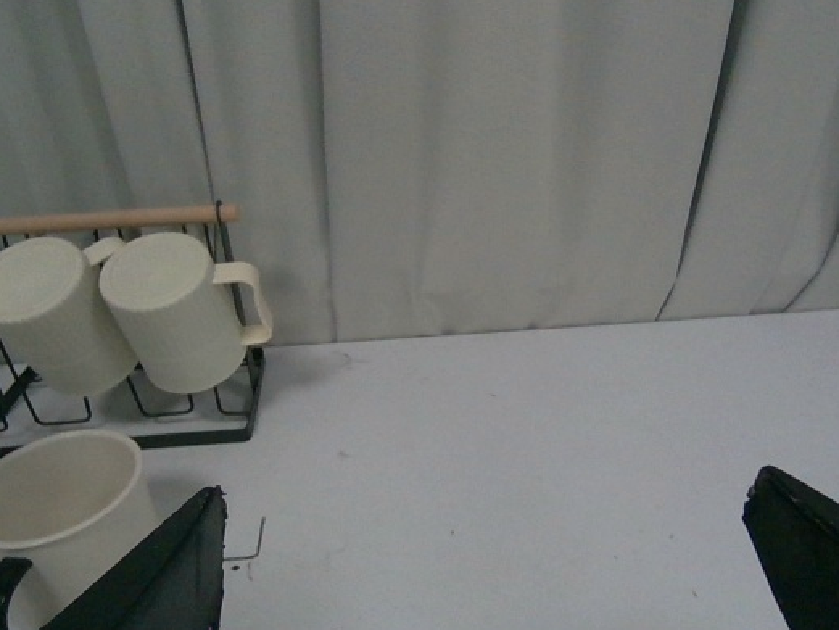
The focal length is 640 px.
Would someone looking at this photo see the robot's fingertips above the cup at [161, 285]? no
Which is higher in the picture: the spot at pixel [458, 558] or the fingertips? the fingertips
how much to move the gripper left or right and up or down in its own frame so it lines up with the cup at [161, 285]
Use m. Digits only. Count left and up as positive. 0.172, -0.108
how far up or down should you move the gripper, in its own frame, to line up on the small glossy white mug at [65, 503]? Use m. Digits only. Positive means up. -0.219
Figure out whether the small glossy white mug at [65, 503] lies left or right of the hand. left
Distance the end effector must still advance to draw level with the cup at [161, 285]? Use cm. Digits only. 31.0
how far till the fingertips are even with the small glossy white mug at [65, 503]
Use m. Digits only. 0.223
